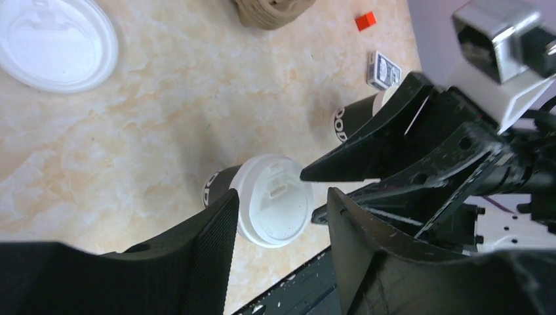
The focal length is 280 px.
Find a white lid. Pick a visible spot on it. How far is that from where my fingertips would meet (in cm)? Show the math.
Where the fingertips would meet: pixel (282, 194), depth ≈ 14.9 cm
White lid: pixel (277, 199), depth ≈ 25.8 cm
Ahead = object depth - fingertip depth = 25.8 - 14.9 = 10.9 cm
Right of the fingertips ≈ -0.5 cm
Down from the fingertips ≈ 1.9 cm
Total distance = sqrt(ahead^2 + right^2 + down^2) = sqrt(10.9^2 + (-0.5)^2 + 1.9^2) = 11.1 cm
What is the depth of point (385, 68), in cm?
56.4
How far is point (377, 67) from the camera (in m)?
0.549
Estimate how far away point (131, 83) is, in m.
0.299
